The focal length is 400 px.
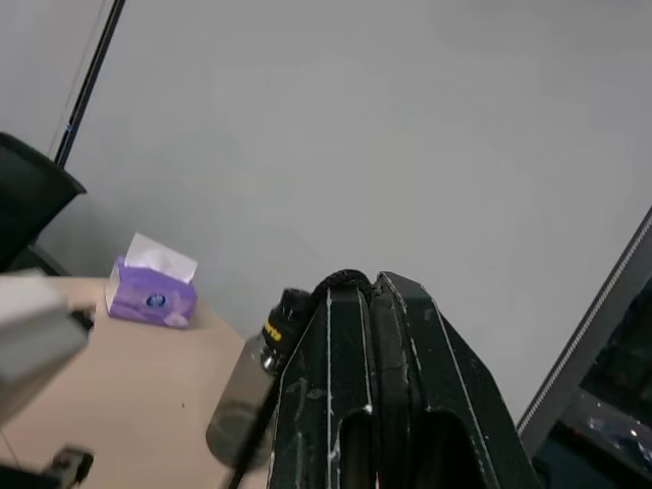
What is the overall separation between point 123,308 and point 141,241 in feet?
0.397

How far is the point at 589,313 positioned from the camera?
699 mm

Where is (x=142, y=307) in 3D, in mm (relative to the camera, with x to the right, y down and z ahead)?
(-274, 94, 609)

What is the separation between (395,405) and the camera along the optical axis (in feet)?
0.199

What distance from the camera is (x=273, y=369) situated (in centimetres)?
42.4

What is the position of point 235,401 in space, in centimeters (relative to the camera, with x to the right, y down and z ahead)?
(-9.5, 17.2, 43.9)

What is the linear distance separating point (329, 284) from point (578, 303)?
0.760 m

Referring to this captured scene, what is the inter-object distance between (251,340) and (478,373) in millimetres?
415

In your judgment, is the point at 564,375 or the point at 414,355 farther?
the point at 564,375

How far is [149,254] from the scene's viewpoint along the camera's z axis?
2.183ft

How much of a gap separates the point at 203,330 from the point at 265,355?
0.971ft

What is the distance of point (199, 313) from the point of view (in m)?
0.738

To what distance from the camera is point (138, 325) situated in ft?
2.014

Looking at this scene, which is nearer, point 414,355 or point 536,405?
point 414,355

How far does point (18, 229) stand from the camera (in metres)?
0.865

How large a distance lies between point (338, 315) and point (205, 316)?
70.8cm

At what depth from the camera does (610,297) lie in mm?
685

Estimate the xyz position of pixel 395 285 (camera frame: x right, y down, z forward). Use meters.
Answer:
(0.016, 0.008, 0.085)

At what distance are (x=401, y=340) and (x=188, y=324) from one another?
0.669 meters

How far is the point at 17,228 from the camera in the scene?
86.7 centimetres
